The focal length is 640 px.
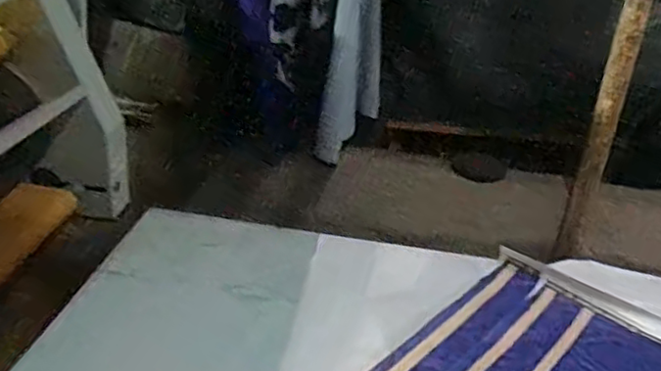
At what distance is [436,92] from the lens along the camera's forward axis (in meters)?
1.675

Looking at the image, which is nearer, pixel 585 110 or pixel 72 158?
pixel 72 158

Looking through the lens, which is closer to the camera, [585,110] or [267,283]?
[267,283]

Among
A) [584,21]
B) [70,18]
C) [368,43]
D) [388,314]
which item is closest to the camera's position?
[388,314]

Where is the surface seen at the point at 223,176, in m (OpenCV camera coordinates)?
(-0.263, -0.026, 1.629)

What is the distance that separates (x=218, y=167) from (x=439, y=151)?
1.929ft

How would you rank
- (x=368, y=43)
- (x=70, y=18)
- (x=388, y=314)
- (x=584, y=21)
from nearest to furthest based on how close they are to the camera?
(x=388, y=314) → (x=70, y=18) → (x=584, y=21) → (x=368, y=43)

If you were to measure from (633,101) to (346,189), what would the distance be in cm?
98.1

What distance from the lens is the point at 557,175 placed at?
1672 mm

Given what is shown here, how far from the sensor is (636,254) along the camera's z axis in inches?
67.26

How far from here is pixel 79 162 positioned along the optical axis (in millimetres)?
1381

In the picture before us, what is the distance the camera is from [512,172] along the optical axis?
1.721 m

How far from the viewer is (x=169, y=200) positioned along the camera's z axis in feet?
5.219

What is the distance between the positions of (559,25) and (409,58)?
0.387 m

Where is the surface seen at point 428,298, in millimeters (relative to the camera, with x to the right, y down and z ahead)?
(182, 204, 1189)

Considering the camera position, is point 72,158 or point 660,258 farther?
point 660,258

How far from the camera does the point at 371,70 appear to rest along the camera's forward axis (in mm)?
1695

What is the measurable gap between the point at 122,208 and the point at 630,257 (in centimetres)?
130.4

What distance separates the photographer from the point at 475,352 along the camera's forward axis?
1041 millimetres

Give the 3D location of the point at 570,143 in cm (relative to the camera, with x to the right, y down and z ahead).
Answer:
(62.5, -11.0, 161.8)

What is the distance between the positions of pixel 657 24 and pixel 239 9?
1.262 meters

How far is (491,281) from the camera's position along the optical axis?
1202 millimetres

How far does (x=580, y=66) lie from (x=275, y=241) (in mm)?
867
